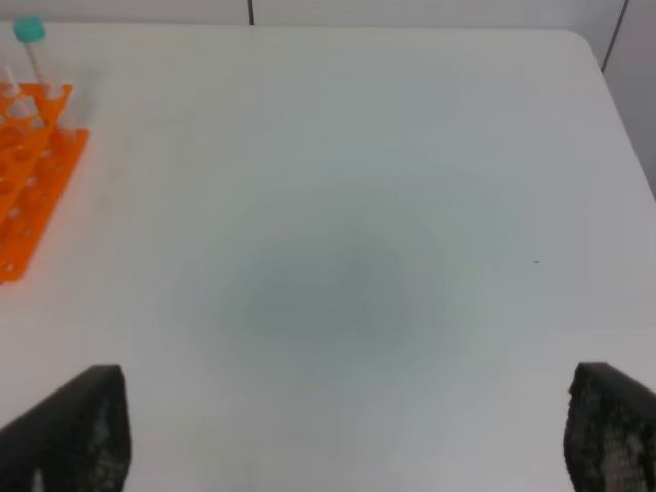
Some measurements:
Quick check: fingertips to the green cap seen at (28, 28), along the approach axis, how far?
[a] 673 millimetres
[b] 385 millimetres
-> [b] 385 millimetres
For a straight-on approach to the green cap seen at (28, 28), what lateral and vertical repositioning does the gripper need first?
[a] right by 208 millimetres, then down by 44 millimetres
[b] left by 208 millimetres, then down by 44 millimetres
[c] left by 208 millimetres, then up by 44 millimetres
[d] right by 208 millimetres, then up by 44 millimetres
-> [c] left by 208 millimetres, then up by 44 millimetres
